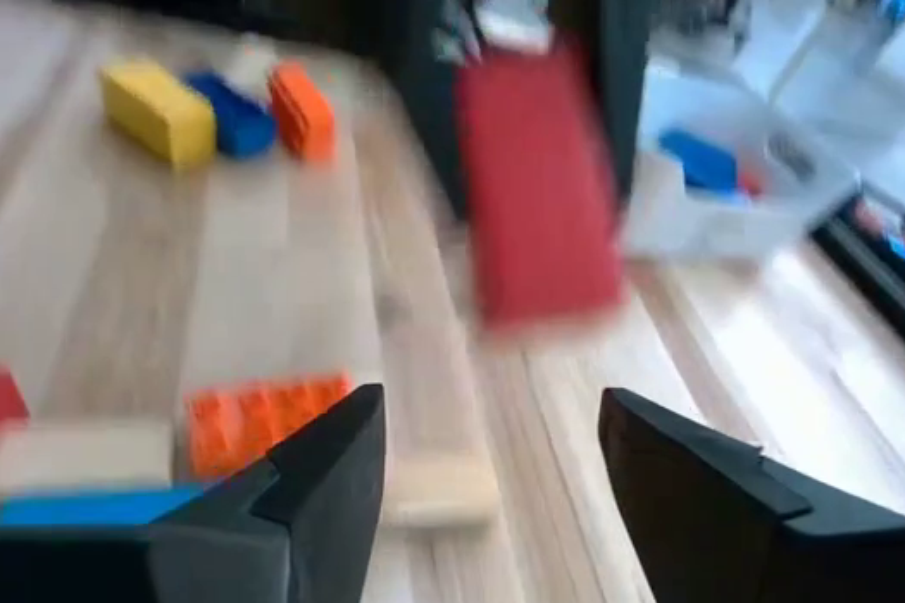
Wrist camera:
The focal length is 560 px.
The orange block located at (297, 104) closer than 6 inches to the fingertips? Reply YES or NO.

NO

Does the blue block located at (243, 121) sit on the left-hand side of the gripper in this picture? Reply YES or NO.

YES

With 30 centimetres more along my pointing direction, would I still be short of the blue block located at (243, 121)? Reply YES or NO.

NO

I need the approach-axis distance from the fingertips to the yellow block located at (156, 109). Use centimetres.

22.6 centimetres

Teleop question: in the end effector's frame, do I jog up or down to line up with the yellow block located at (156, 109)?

up

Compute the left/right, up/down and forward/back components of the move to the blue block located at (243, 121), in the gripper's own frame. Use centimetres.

13.2 centimetres left, 4.6 centimetres up, 25.6 centimetres forward

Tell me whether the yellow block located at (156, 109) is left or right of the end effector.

left

